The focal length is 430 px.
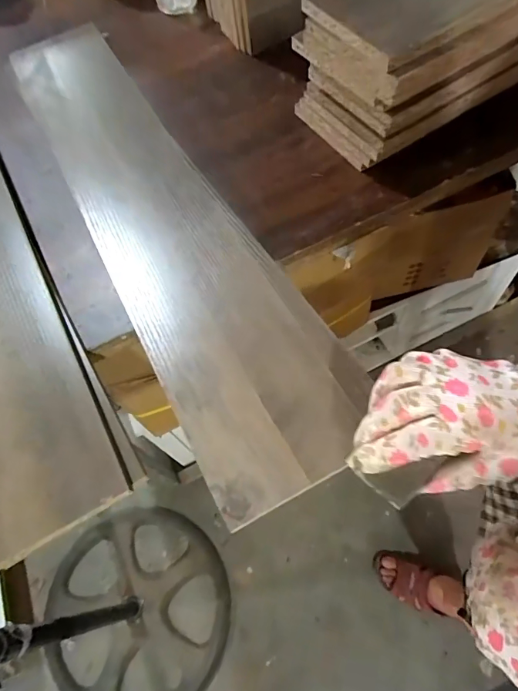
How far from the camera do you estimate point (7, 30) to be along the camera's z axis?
28.19 inches

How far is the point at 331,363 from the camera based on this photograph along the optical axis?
0.382 meters

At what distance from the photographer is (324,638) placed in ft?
3.242

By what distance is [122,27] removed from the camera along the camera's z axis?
27.00 inches

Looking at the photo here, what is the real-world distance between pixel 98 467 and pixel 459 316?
1090mm

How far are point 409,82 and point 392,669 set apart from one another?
1.127m

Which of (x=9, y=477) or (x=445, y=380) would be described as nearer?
(x=445, y=380)

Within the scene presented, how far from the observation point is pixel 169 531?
1.103m

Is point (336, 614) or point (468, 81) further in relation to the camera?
point (336, 614)

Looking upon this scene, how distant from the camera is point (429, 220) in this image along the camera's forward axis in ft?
2.398

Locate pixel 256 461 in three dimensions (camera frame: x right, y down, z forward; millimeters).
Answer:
(-2, 94, 347)

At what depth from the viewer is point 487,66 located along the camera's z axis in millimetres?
471

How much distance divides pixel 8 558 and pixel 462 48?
588 mm

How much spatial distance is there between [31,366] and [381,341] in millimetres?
992

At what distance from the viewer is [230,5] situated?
59.4 cm

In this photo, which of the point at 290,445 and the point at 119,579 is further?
the point at 119,579

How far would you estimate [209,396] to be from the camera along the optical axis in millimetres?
375

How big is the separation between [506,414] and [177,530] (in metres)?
1.025

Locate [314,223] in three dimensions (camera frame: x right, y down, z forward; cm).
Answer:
(6.1, -13.5, 48.7)

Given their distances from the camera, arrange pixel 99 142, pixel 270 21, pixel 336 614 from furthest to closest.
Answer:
pixel 336 614 → pixel 270 21 → pixel 99 142

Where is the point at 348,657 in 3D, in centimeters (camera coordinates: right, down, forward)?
(20.5, 71.7, 96.7)

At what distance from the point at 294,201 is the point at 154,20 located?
43.0cm

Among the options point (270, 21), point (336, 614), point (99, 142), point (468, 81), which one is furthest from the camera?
point (336, 614)
